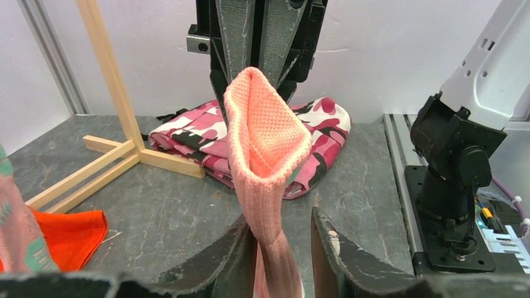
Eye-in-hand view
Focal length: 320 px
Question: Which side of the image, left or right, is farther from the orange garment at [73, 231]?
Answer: right

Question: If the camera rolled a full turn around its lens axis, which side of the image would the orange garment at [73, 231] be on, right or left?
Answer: left

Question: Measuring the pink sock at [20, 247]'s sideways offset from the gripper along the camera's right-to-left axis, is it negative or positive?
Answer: positive

